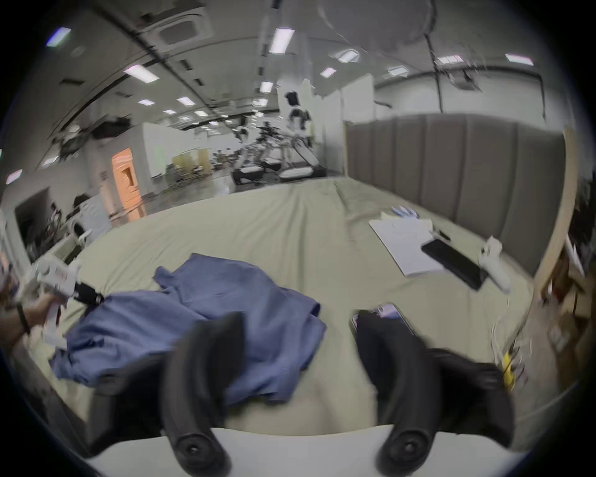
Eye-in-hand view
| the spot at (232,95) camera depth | 230.4 in |
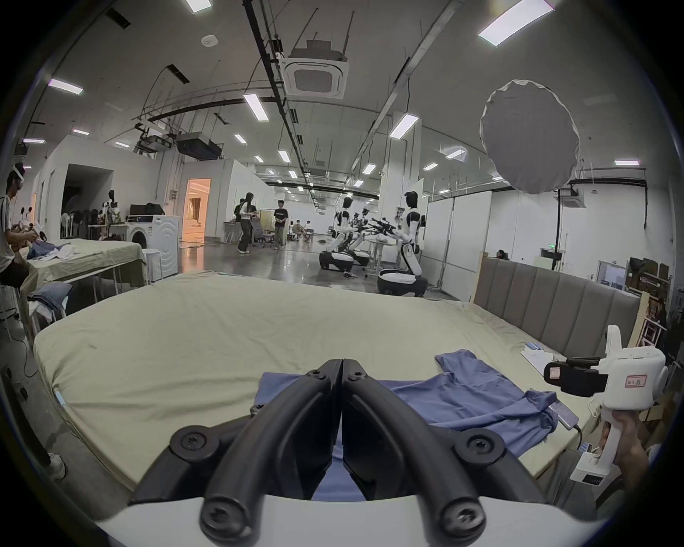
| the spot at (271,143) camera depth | 279.7 in |
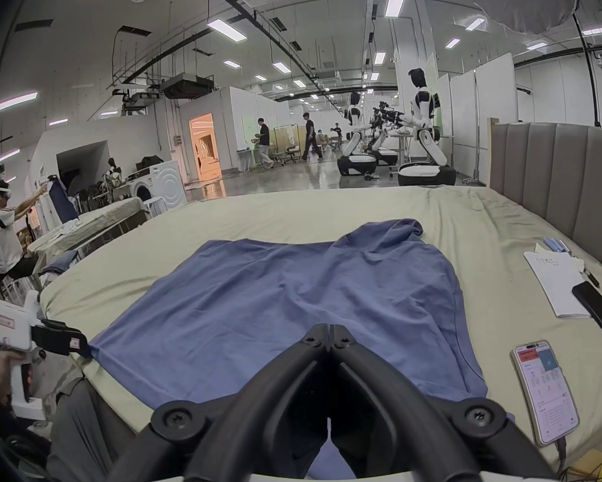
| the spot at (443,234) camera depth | 19.3 in |
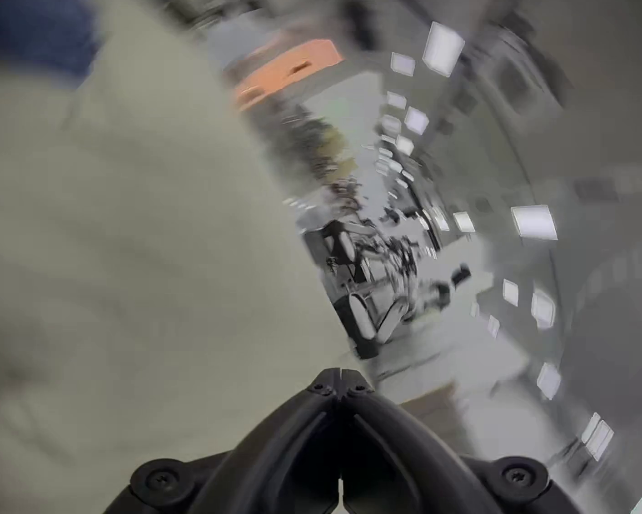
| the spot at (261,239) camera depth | 26.2 in |
